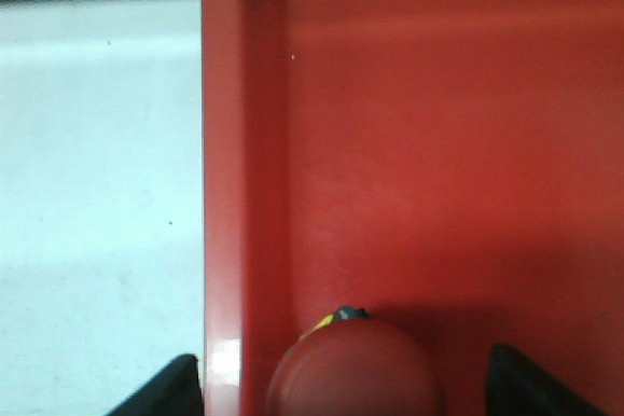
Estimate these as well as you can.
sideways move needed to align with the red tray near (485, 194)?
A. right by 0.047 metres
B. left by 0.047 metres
A.
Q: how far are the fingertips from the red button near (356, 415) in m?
0.009 metres
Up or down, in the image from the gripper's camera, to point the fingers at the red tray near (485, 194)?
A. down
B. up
B.
